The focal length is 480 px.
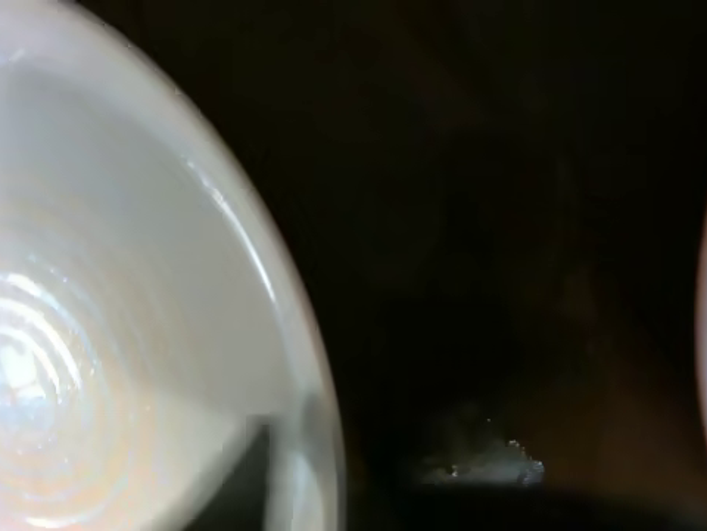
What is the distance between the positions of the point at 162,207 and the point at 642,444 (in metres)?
0.105

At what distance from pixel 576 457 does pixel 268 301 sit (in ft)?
0.220

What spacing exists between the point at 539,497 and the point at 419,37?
0.297 ft

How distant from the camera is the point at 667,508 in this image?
0.304 ft

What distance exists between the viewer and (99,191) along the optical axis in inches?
4.12

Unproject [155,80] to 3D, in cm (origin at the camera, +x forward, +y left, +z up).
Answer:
(9.8, 4.2, 4.0)

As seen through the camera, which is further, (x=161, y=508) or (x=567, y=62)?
(x=161, y=508)

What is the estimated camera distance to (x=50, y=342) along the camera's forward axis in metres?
0.114

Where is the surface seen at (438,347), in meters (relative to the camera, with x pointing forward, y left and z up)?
(0.096, -0.016, -0.016)

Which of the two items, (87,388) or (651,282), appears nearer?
(651,282)

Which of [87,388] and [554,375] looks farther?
[87,388]

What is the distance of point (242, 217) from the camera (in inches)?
3.87

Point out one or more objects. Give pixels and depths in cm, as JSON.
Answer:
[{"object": "plate", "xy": [67, 368], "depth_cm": 11.4}]

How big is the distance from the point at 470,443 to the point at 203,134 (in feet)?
0.272

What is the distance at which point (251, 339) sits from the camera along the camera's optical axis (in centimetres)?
10.2

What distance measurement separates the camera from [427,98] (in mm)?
90

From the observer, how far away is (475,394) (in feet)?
0.314

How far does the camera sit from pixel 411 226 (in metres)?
0.094
